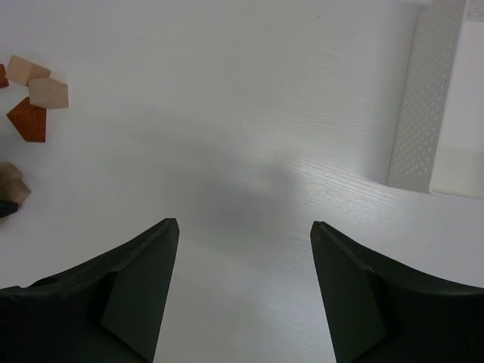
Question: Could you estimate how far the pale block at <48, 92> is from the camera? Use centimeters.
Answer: 35.5 cm

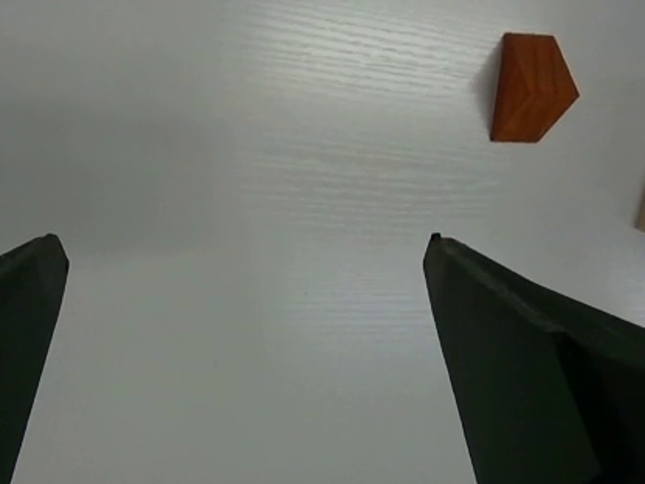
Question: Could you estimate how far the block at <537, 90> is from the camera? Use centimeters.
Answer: 30.2 cm

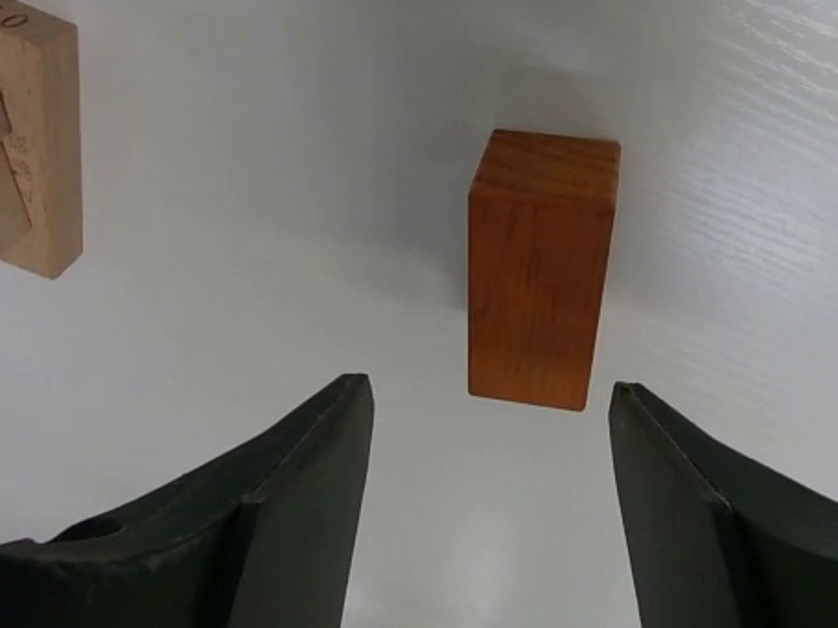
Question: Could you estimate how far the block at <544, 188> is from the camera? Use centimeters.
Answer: 14.4 cm

